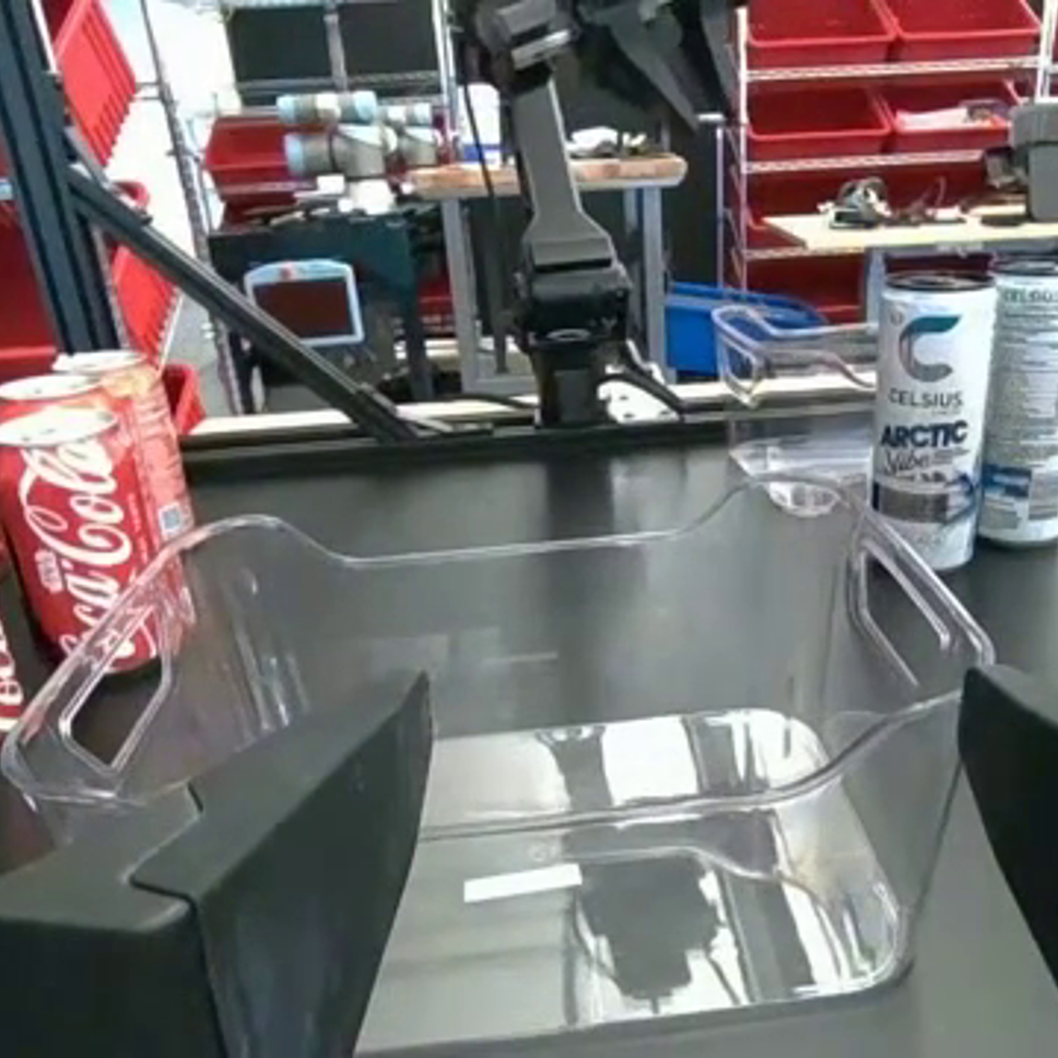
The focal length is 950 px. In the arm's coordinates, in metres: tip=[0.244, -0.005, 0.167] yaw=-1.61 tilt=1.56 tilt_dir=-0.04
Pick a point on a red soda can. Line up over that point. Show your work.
Red soda can: at (60, 468)
Where the gripper would land: below the picture
Gap right in the picture ≈ -0.261 m
Gap up in the picture ≈ 0.311 m
Picture right, in the arm's axes = (cos(yaw), sin(yaw)) = (cos(-1.61), sin(-1.61)) = (-0.039, -0.999)
Picture up, in the arm's axes = (-sin(yaw), cos(yaw)) = (0.999, -0.039)
Move = gap right * picture right + gap up * picture up = -0.261 * (-0.039, -0.999) + 0.311 * (0.999, -0.039) = (0.321, 0.249) m
New position = tip + move = (0.244, -0.005) + (0.321, 0.249) = (0.565, 0.244) m
Length of the move = sqrt(0.321^2 + 0.249^2) = 0.406 m
Lined up before moving (within 0.02 m)? 0.406 >= 0.02, so no
